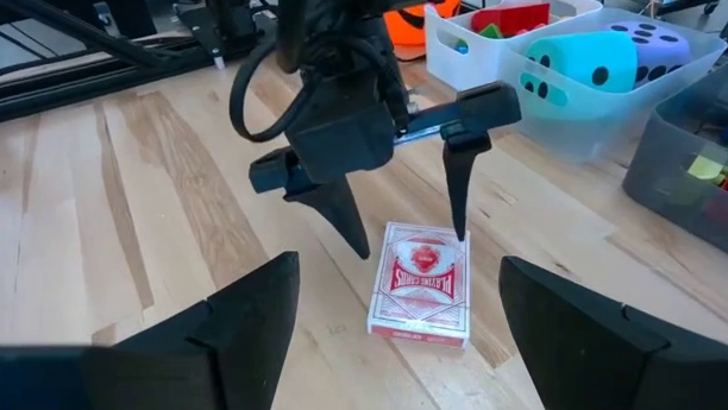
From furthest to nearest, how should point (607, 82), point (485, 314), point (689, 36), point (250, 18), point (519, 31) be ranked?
point (250, 18) > point (519, 31) > point (689, 36) > point (607, 82) > point (485, 314)

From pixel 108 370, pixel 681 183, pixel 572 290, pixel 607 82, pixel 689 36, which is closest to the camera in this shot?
pixel 108 370

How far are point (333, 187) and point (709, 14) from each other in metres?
3.706

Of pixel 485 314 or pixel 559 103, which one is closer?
pixel 485 314

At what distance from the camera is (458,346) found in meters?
0.258

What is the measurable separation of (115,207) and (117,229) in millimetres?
32

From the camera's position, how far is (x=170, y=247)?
32.8cm

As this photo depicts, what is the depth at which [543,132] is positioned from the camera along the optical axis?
0.402 meters

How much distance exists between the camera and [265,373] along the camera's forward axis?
8.1 cm

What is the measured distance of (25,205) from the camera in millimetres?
371

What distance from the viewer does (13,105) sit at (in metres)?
0.477

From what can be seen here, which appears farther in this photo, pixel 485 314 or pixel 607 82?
pixel 607 82

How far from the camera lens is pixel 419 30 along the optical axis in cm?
56.0

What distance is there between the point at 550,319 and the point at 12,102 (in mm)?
635

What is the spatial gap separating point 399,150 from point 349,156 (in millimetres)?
226

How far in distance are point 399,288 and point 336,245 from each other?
0.243 ft

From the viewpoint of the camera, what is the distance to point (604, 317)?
69 mm

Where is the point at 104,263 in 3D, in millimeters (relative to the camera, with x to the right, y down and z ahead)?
(-215, 48, 318)

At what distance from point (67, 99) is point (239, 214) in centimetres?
34.2

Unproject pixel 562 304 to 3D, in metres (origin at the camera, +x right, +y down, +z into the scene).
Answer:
(0.040, 0.020, 0.078)

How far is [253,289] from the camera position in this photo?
8.1cm

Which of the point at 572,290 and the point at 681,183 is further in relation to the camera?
the point at 681,183

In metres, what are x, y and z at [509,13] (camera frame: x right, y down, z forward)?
(0.190, -0.249, 0.499)
